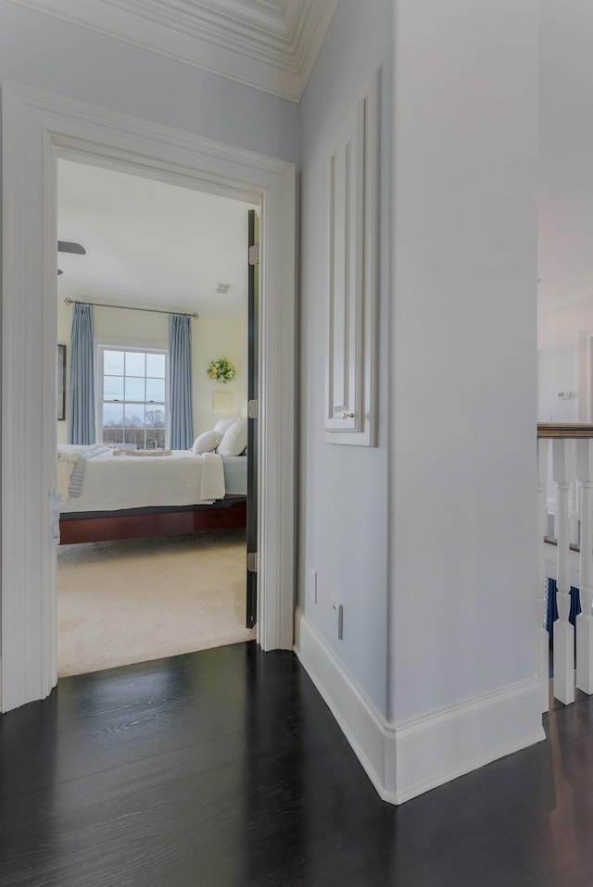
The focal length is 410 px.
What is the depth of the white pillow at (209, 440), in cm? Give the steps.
Endpoints: (194, 441), (220, 441)
Physical size ≈ 27.0 cm
Size in pixels = 220 - 194 = 26 px
Depth = focal length × physical size / size in pixels = 410 × 27.0 / 26 = 425.8 cm
